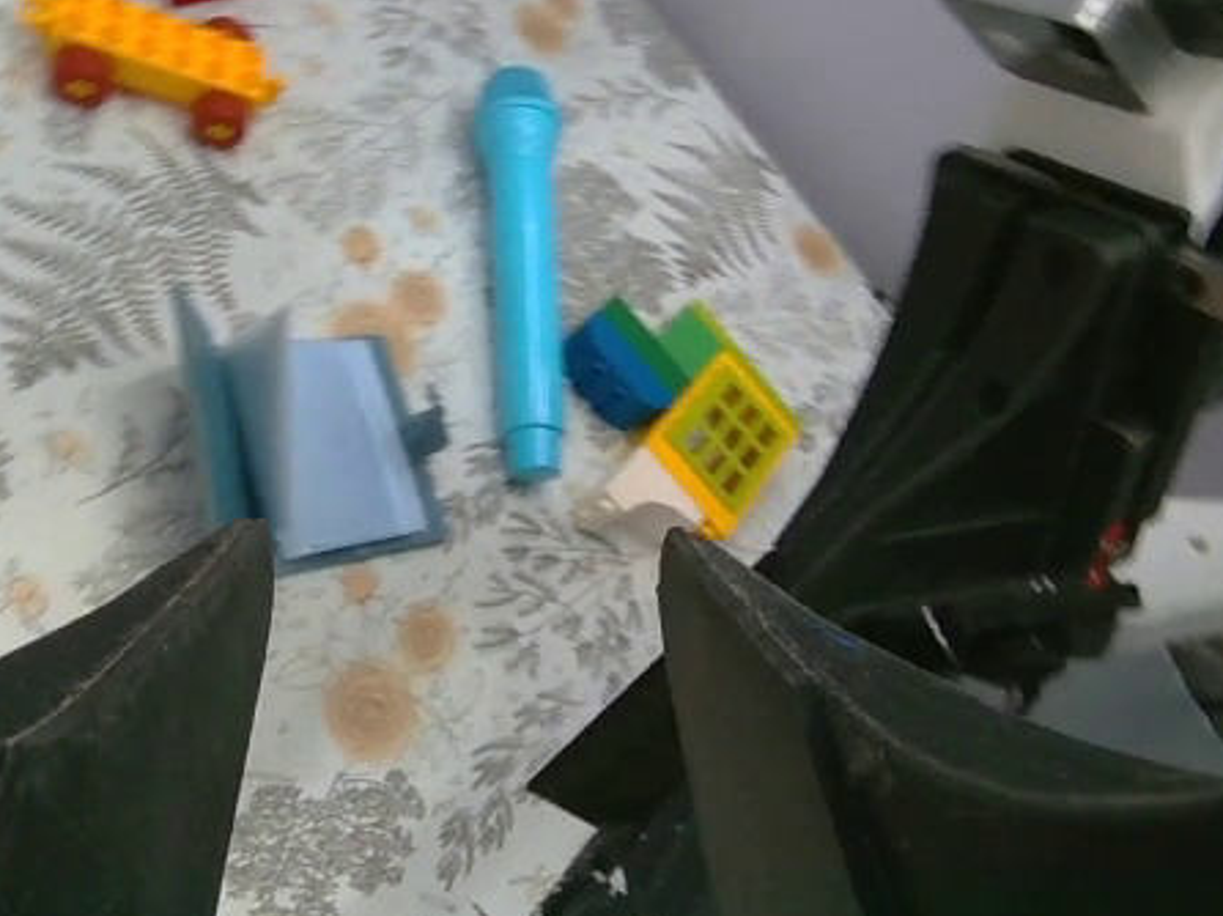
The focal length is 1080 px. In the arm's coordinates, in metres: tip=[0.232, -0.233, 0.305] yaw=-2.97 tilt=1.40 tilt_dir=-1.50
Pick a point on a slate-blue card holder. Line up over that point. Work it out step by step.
Slate-blue card holder: pixel (319, 440)
Where the gripper would land: (47, 812)
Offset right in the picture ≈ 0.085 m
Offset up in the picture ≈ 0.162 m
Picture right, in the arm's axes = (cos(yaw), sin(yaw)) = (cos(-2.97), sin(-2.97)) = (-0.985, -0.171)
Picture up, in the arm's axes = (-sin(yaw), cos(yaw)) = (0.171, -0.985)
Move = offset right × picture right + offset up × picture up = 0.085 × (-0.985, -0.171) + 0.162 × (0.171, -0.985) = (-0.056, -0.174) m
Target = tip + move = (0.232, -0.233) + (-0.056, -0.174) = (0.176, -0.407) m
Distance to move = √((-0.056)² + (-0.174)²) = 0.183 m
Lined up already (within 0.02 m)? 0.183 ≥ 0.02, so no
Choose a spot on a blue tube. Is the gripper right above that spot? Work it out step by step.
Blue tube: pixel (522, 256)
Where the gripper would land: (47, 812)
Offset right in the picture ≈ 0.176 m
Offset up in the picture ≈ 0.278 m
Picture right, in the arm's axes = (cos(yaw), sin(yaw)) = (cos(-2.97), sin(-2.97)) = (-0.985, -0.171)
Picture up, in the arm's axes = (-sin(yaw), cos(yaw)) = (0.171, -0.985)
Move = offset right × picture right + offset up × picture up = 0.176 × (-0.985, -0.171) + 0.278 × (0.171, -0.985) = (-0.126, -0.304) m
Target = tip + move = (0.232, -0.233) + (-0.126, -0.304) = (0.106, -0.537) m
Distance to move = √((-0.126)² + (-0.304)²) = 0.329 m
Lined up (within 0.02 m)? 0.329 ≥ 0.02, so no
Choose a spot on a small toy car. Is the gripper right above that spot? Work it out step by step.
Small toy car: pixel (154, 42)
Where the gripper would land: (47, 812)
Offset right in the picture ≈ -0.020 m (measured in the arm's xy plane; from this camera angle, the point appears right of the landing spot)
Offset up in the picture ≈ 0.325 m
Picture right, in the arm's axes = (cos(yaw), sin(yaw)) = (cos(-2.97), sin(-2.97)) = (-0.985, -0.171)
Picture up, in the arm's axes = (-sin(yaw), cos(yaw)) = (0.171, -0.985)
Move = offset right × picture right + offset up × picture up = -0.020 × (-0.985, -0.171) + 0.325 × (0.171, -0.985) = (0.075, -0.317) m
Target = tip + move = (0.232, -0.233) + (0.075, -0.317) = (0.307, -0.550) m
Distance to move = √(0.075² + (-0.317)²) = 0.326 m
Lined up (within 0.02 m)? 0.326 ≥ 0.02, so no
